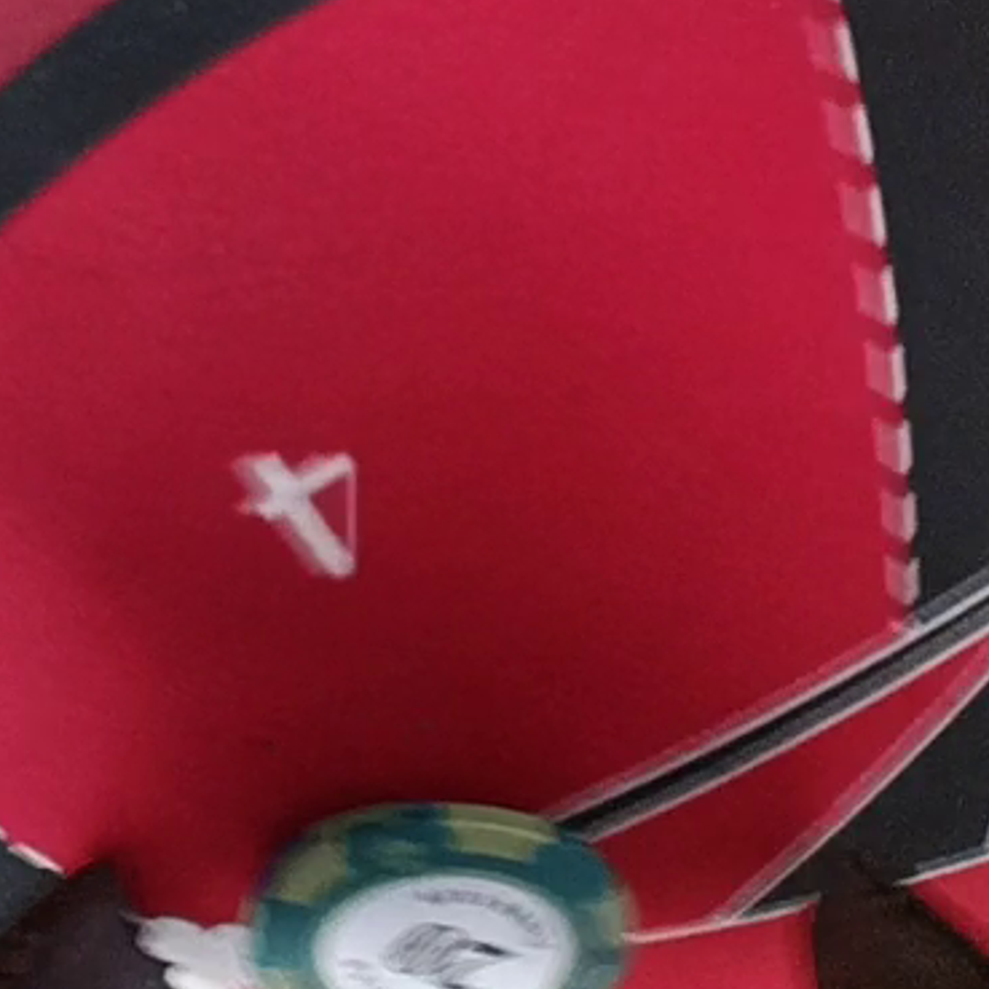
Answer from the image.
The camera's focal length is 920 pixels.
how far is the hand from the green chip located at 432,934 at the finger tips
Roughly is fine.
0.01 meters
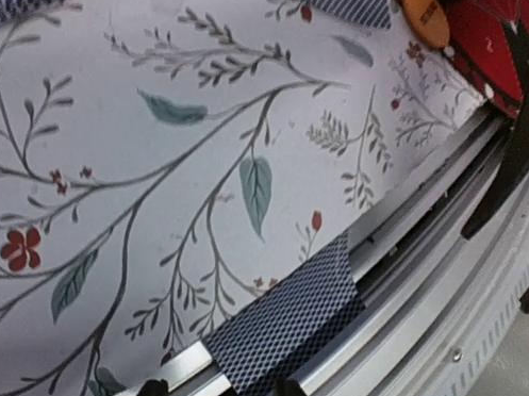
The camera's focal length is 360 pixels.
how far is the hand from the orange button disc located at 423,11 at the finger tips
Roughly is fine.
0.25 meters
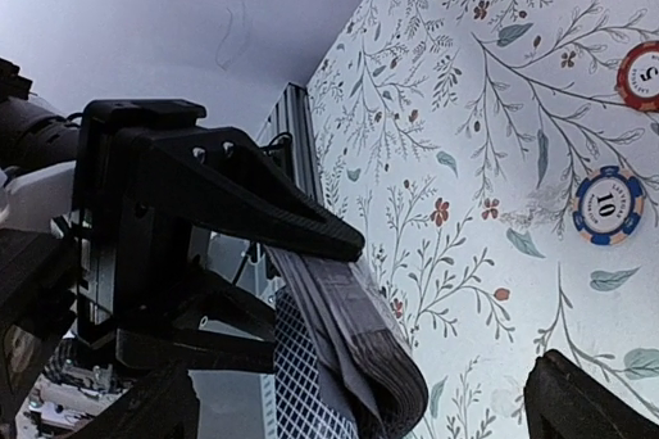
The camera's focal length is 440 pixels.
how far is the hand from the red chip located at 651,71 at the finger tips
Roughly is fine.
0.20 meters
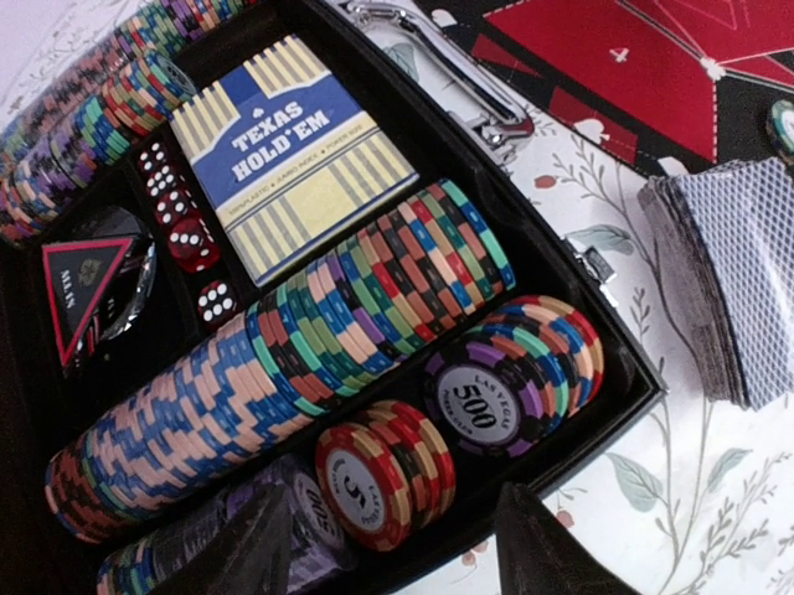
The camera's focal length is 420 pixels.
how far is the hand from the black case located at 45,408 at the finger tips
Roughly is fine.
0.14 meters
